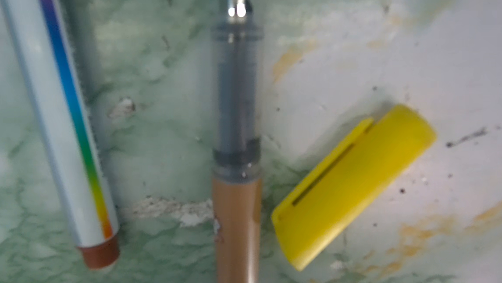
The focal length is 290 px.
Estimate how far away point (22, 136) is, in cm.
7.1
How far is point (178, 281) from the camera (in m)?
0.087
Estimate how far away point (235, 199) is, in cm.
6.7
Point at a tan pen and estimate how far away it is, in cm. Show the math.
Location: (235, 152)
Edge pixels: (213, 169), (260, 169)
Span in the image = 260 - 213 = 47 px
Real span ≈ 1.1 cm
Depth = focal length × real span / span in the image = 290 × 1.1 / 47 = 6.8 cm
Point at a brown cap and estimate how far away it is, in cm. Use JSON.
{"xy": [101, 254], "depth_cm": 7.3}
